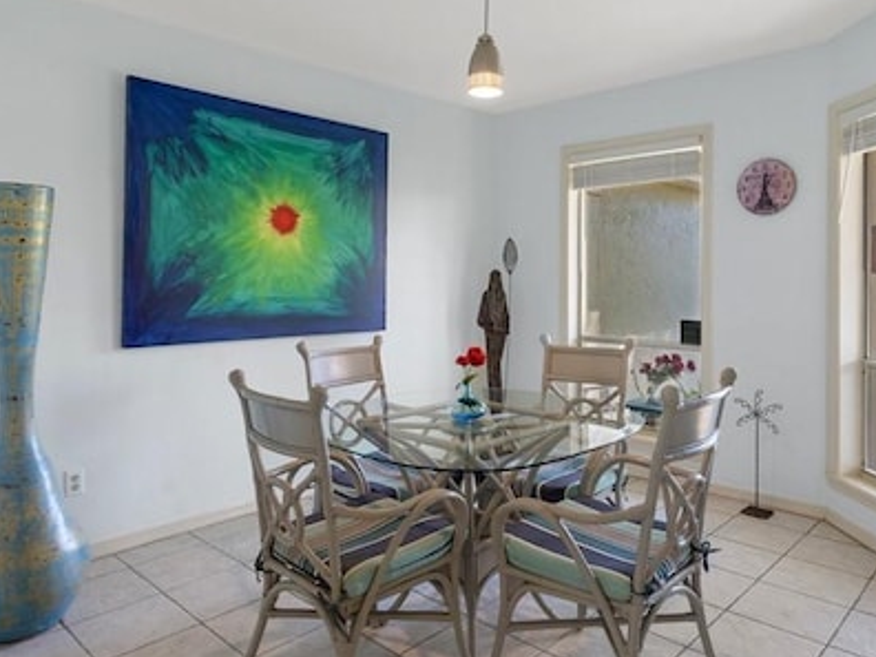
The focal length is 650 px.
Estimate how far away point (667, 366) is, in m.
3.85
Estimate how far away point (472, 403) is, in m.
2.58
